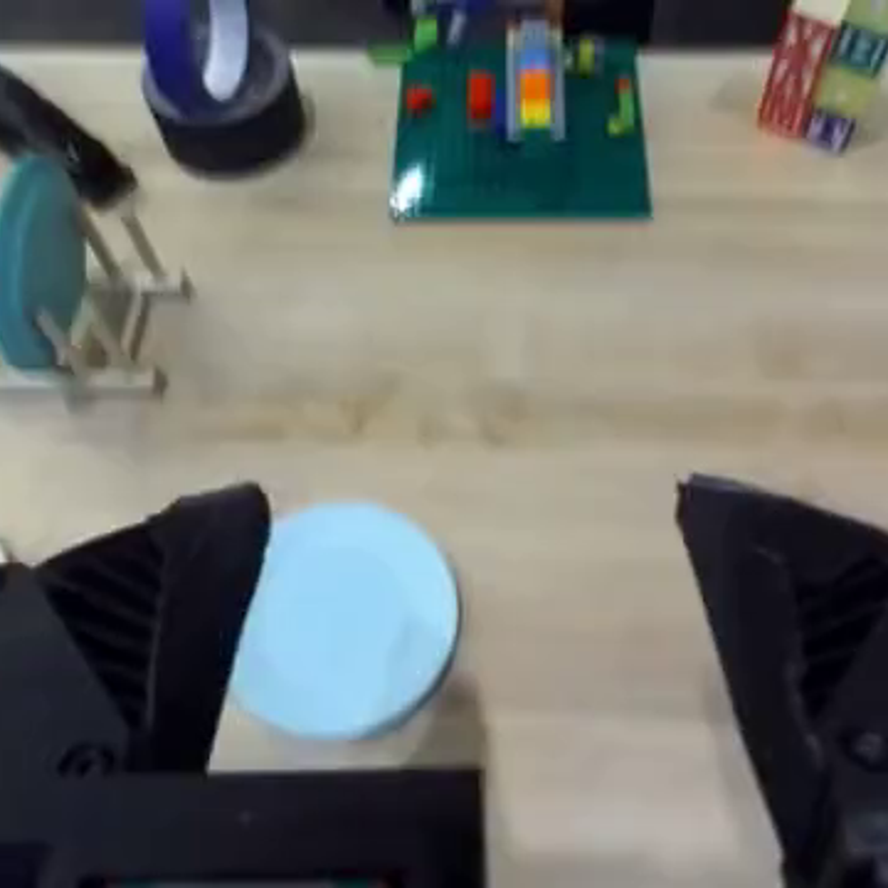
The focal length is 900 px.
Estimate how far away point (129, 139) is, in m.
0.598
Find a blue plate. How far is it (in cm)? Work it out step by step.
Pixel: (38, 272)
Edges: (35, 156), (35, 368)
Span in pixels = 368 − 156 = 212 px
Real span ≈ 10.2 cm
Distance = focal length × real span ÷ span in pixels = 900 × 10.2 ÷ 212 = 43.3 cm
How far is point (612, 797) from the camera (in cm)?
39.0
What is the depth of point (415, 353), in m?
0.505
